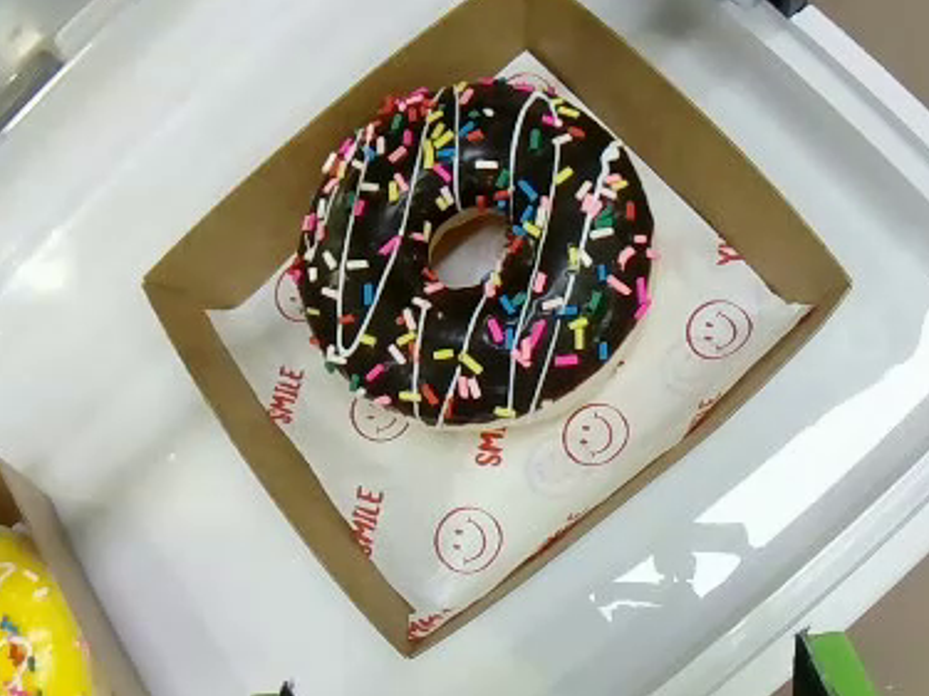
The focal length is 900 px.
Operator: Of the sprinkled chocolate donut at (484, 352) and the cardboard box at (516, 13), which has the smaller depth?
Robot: The sprinkled chocolate donut
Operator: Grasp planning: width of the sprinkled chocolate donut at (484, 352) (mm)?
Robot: 90 mm
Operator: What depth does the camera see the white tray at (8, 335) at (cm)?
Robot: 28.3 cm
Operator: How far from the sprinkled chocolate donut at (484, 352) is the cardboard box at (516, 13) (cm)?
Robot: 10.5 cm
